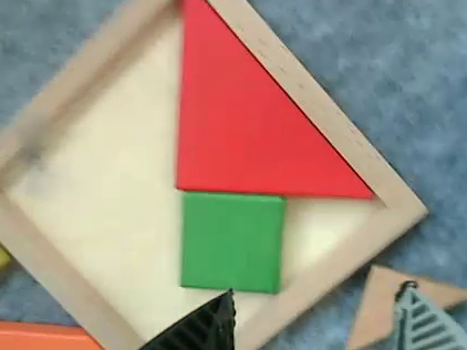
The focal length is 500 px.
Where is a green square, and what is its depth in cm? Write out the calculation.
Position in the image: (232, 243)
Edge pixels: (181, 238), (281, 245)
Size in the image = sqrt((281 - 181)^2 + (245 - 238)^2) = 100 px
True size ≈ 3.6 cm
Distance = focal length * true size / size in the image = 500 * 3.6 / 100 = 18.0 cm
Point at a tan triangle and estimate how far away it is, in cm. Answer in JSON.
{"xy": [377, 305], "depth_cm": 17.4}
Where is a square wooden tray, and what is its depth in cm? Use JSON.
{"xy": [50, 257], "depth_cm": 18.7}
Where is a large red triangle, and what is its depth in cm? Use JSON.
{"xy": [239, 123], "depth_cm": 16.7}
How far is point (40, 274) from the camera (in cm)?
18.6
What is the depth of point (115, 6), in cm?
17.5
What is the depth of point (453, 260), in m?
0.18
